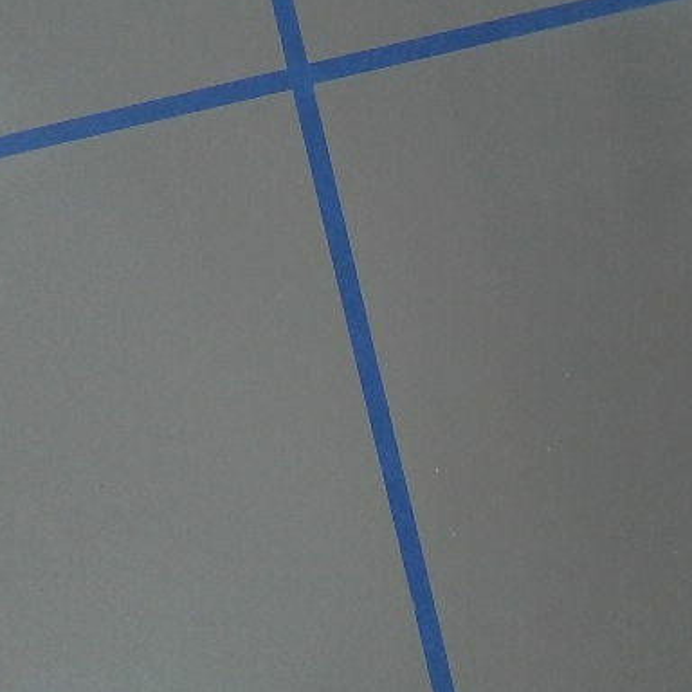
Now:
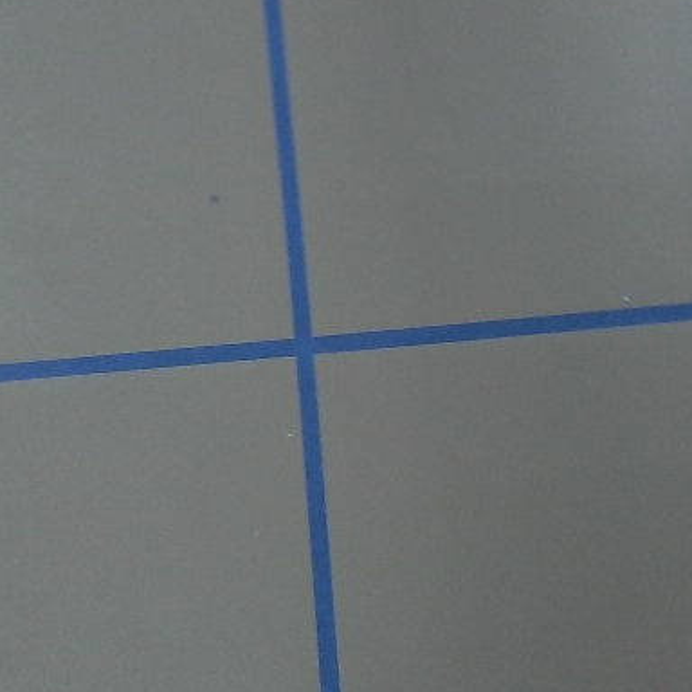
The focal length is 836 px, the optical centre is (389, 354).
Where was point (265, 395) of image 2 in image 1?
[265, 140]
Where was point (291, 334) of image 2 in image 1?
[282, 64]
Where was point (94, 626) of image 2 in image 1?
[121, 420]
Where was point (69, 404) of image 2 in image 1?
[42, 182]
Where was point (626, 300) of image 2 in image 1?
out of view
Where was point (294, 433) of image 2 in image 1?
[305, 179]
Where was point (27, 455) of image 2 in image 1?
[7, 246]
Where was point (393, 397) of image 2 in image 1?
[412, 121]
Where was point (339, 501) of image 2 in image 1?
[368, 248]
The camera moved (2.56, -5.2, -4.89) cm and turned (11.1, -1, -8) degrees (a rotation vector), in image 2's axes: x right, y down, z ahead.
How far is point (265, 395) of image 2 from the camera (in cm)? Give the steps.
In image 1: (265, 140)
Lens distortion: small
With the camera's turn undone = (265, 140) rotated by (-11.1, 1, 8) degrees = (302, 293)
Shift in y = 293 - 395 = -102 px
Pixels from centre = 293 - 354 = -61 px
Depth = (focal length * move down - pixels from centre * move ahead) / shift = (836 * (-5.2) - (-61) * (-4.89)) / (-102) = (-4347.2 - 298.29) / (-102) = -4645.49 / (-102) = 45.5 cm
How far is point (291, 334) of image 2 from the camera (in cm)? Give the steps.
In image 1: (282, 64)
Lens distortion: small
With the camera's turn undone = (282, 64) rotated by (-11.1, 1, 8) degrees = (330, 226)
Shift in y = 226 - 334 = -108 px
Pixels from centre = 226 - 354 = -128 px
Depth = (focal length * move down - pixels from centre * move ahead) / shift = (836 * (-5.2) - (-128) * (-4.89)) / (-108) = (-4347.2 - 625.92) / (-108) = -4973.12 / (-108) = 46.0 cm
